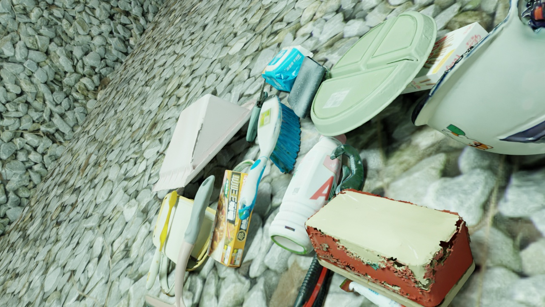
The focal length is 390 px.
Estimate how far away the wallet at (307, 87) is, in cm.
73.0
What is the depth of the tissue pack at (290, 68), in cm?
84.0
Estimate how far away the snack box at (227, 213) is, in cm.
66.5
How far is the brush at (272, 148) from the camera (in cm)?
66.1
